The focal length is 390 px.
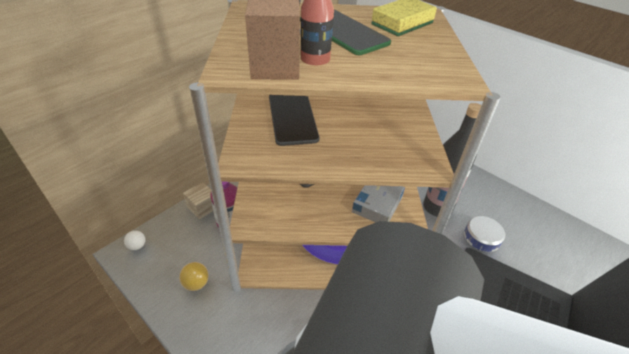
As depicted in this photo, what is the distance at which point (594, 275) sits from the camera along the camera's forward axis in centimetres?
86.2

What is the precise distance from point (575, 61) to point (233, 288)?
2.812 feet

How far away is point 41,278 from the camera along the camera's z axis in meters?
1.489

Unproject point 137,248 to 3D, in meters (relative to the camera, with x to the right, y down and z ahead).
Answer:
(-0.388, 0.156, 0.850)

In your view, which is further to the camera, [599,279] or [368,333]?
[599,279]

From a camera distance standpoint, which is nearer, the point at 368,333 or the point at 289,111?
the point at 368,333

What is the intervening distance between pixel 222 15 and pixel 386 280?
856 mm

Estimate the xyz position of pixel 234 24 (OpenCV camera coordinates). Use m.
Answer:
(-0.126, -0.240, 0.613)

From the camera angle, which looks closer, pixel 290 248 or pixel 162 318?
pixel 162 318

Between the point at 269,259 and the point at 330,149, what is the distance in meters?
0.332

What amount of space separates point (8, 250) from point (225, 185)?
4.307 feet

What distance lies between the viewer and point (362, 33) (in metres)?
0.587

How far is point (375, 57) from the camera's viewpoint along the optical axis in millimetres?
551

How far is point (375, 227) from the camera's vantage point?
0.260 m

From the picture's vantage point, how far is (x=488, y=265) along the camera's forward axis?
85.7cm

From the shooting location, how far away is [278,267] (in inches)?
33.00

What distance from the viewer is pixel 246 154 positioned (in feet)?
2.057
